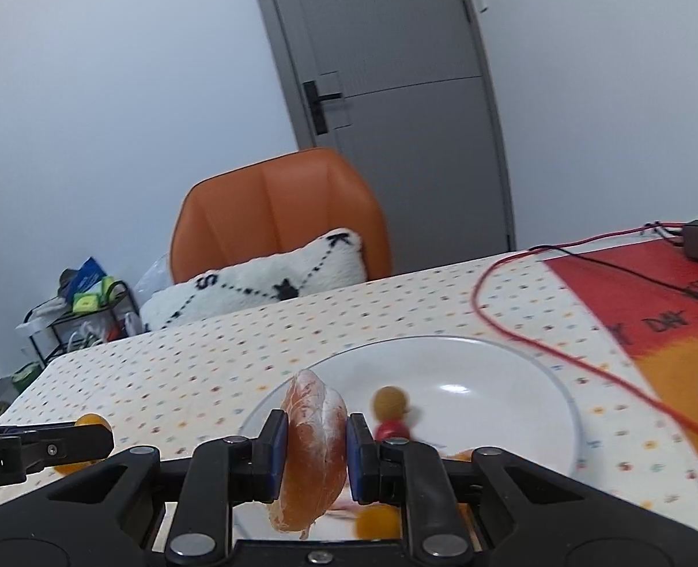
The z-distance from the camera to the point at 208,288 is 833 mm.
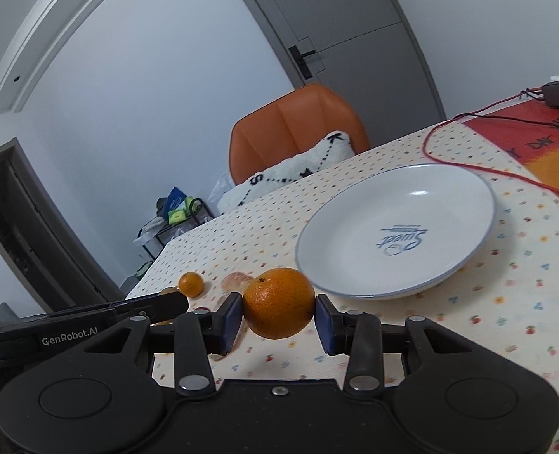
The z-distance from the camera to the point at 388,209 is 331 mm.
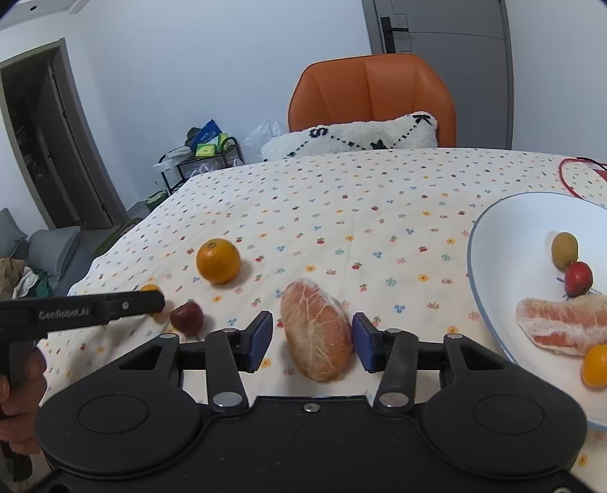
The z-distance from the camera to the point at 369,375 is 145 mm.
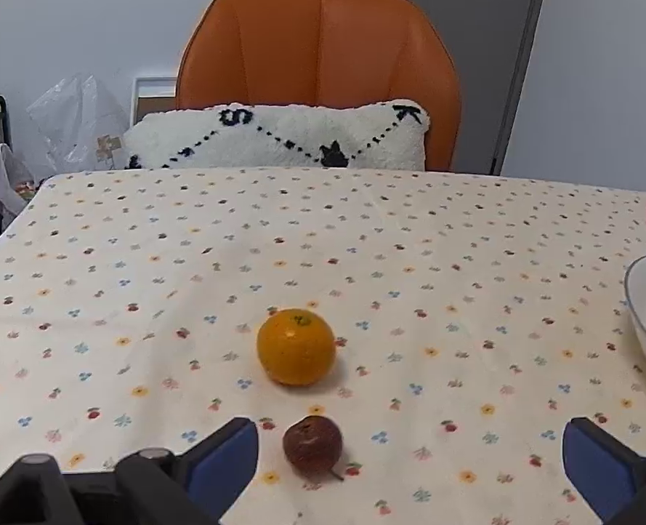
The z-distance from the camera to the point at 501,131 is 2002 mm.
